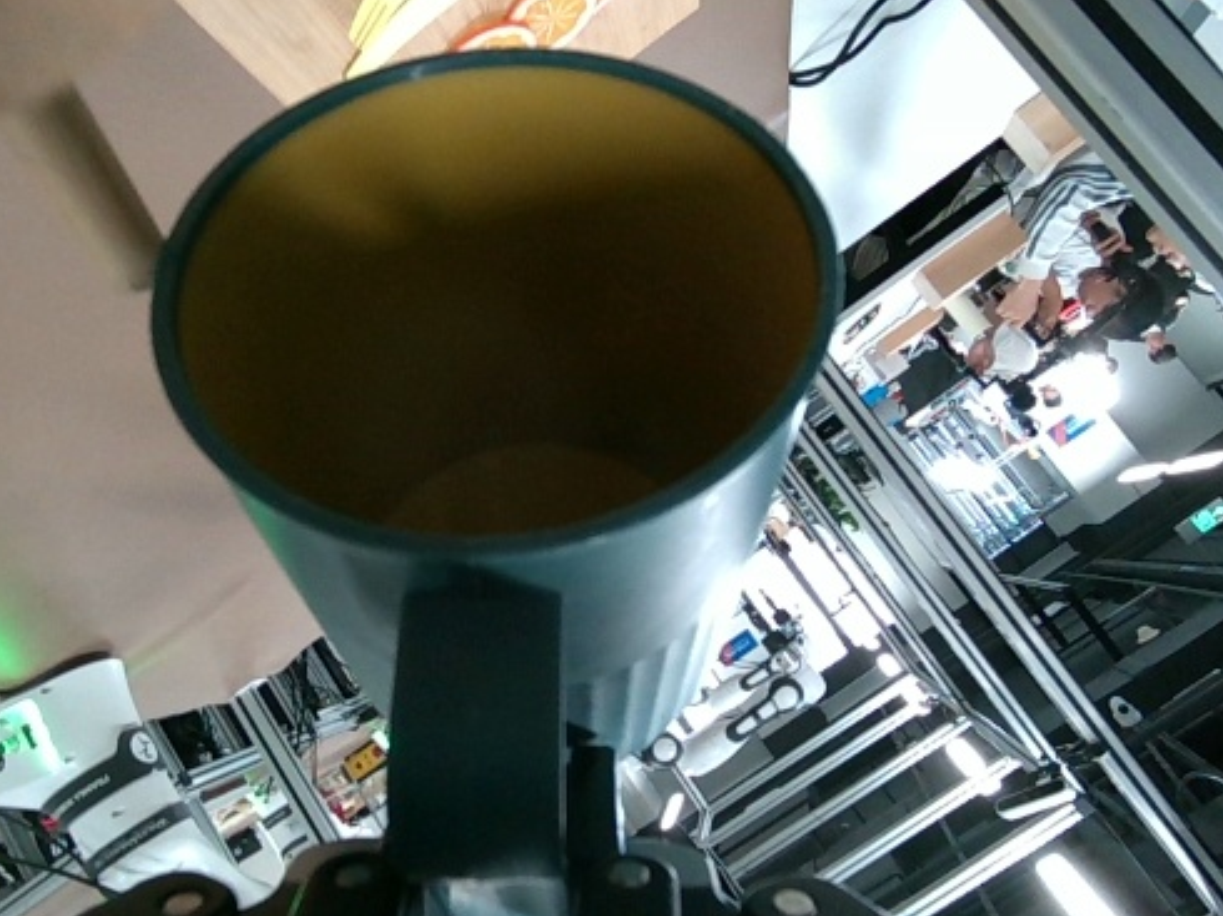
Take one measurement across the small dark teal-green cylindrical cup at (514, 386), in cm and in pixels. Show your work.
Real size ≈ 7.8 cm
Edge pixels: (163, 261), (777, 480)
Size in pixels = √((777 - 163)² + (480 - 261)²) = 652 px
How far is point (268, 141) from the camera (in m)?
0.130
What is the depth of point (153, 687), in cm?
135.3
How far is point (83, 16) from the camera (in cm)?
38.5
